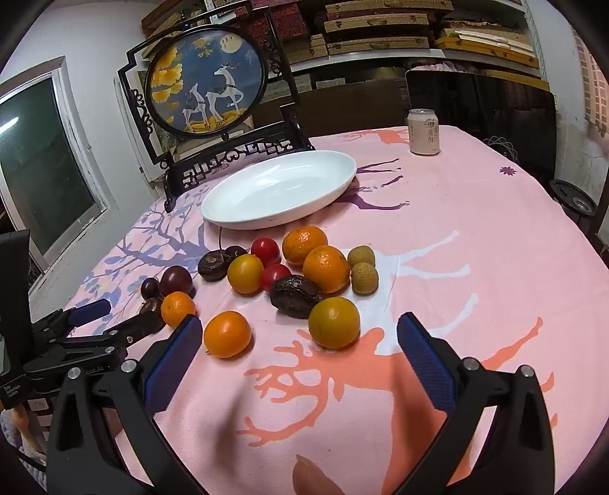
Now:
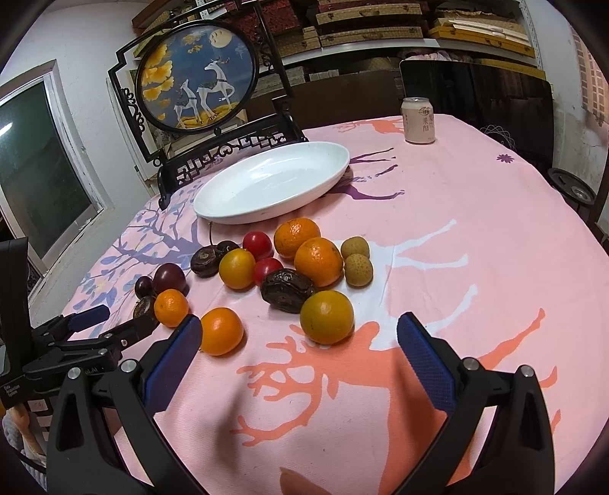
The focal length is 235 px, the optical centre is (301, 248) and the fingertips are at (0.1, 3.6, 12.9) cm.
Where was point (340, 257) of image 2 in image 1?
[347, 265]
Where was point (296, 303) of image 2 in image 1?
[304, 308]
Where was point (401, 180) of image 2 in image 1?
[406, 191]
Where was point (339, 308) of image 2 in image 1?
[346, 313]
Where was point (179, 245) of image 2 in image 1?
[185, 248]
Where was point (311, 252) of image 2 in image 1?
[320, 259]
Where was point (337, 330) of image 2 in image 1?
[344, 335]
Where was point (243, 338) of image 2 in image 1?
[250, 342]
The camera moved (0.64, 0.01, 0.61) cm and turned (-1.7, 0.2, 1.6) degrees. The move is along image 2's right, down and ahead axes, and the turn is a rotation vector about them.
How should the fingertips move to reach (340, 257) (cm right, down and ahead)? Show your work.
In image 1: (347, 265)
Lens distortion: small
Corrected for the turn = (347, 265) rotated by (1.7, -0.2, -1.6) degrees = (346, 257)
Disparity in x = 346 - 340 = 6 px, too small to triangulate
Estimated depth: about 18.9 cm
Right of the camera = (x - centre x) * depth / focal length = (340 - 301) * 18.9 / 235 = 3.1 cm
Down from the camera = (y - centre y) * depth / focal length = (257 - 248) * 18.9 / 235 = 0.7 cm
Offset = (right, down, depth) - fingertips = (3.1, 0.7, 18.9) - (0.1, 3.6, 12.9) = (3.0, -2.9, 6.0) cm
Between the fingers? no
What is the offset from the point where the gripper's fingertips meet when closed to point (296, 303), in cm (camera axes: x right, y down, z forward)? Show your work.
In image 1: (304, 308)
Lens distortion: small
Corrected for the turn = (304, 308) rotated by (1.7, -0.2, -1.6) degrees = (305, 301)
Disparity in x = 305 - 296 = 9 px, too small to triangulate
Estimated depth: about 17.4 cm
Right of the camera = (x - centre x) * depth / focal length = (296 - 301) * 17.4 / 235 = -0.4 cm
Down from the camera = (y - centre y) * depth / focal length = (303 - 248) * 17.4 / 235 = 4.1 cm
Offset = (right, down, depth) - fingertips = (-0.4, 4.1, 17.4) - (0.1, 3.6, 12.9) = (-0.5, 0.5, 4.5) cm
Between the fingers? no
